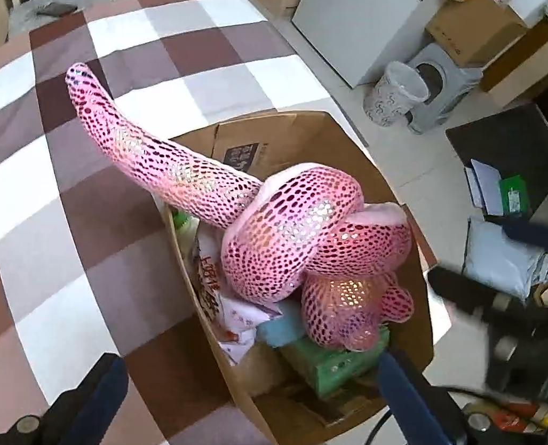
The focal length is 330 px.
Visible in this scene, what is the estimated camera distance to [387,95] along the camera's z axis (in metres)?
1.382

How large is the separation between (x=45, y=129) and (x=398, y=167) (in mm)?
1458

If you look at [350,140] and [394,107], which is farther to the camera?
[394,107]

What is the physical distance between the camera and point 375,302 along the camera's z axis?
20.8cm

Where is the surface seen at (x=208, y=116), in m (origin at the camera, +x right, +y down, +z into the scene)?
(-0.086, -0.146, 0.425)

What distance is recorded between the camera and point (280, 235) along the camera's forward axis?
15.4 cm

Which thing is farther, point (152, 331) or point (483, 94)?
point (483, 94)

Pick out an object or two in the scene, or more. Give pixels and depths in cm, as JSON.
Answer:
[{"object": "pink spotted plush snake", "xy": [295, 241], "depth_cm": 15.3}, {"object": "bin", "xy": [391, 92], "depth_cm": 135.4}, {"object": "green carton", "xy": [332, 364], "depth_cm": 24.9}, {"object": "open cardboard box", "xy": [418, 332], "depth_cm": 24.5}]

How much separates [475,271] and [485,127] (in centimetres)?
121.0

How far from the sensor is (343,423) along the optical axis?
0.193 metres

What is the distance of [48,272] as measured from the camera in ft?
0.990

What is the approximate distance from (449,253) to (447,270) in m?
1.508

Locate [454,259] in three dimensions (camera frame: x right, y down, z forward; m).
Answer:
(0.882, 0.156, 1.428)

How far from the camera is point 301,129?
0.282m

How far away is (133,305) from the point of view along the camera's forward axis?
0.321 metres

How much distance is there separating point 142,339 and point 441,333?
40.8 cm

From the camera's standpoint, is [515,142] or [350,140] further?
[515,142]

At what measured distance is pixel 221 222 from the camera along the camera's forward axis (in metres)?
0.183
